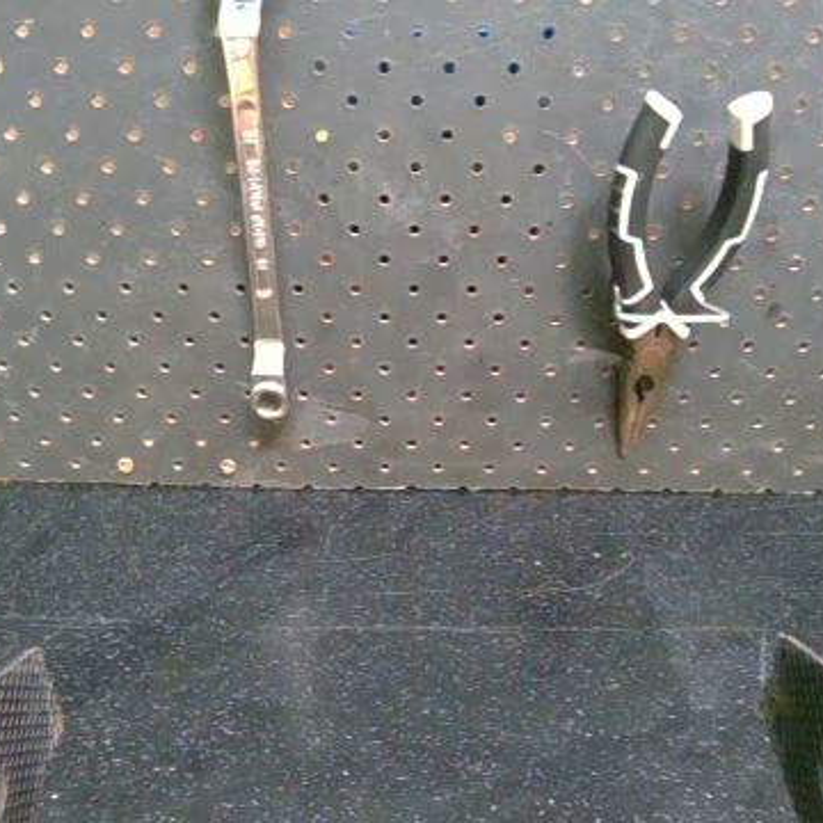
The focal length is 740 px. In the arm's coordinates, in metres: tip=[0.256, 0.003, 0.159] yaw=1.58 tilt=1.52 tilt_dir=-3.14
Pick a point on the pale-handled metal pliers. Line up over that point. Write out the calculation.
Pale-handled metal pliers: at (654, 309)
Where the gripper would land: below the image
Gap right in the image ≈ 0.098 m
Gap up in the image ≈ 0.233 m
Image right, in the arm's axes = (cos(yaw), sin(yaw)) = (cos(1.58), sin(1.58)) = (-0.009, 1.000)
Image up, in the arm's axes = (-sin(yaw), cos(yaw)) = (-1.000, -0.009)
Move = gap right * image right + gap up * image up = 0.098 * (-0.009, 1.000) + 0.233 * (-1.000, -0.009) = (-0.234, 0.096) m
New position = tip + move = (0.256, 0.003) + (-0.234, 0.096) = (0.022, 0.099) m
Length of the move = sqrt((-0.234)^2 + 0.096^2) = 0.253 m
Already lined up (within 0.02 m)? 0.253 >= 0.02, so no
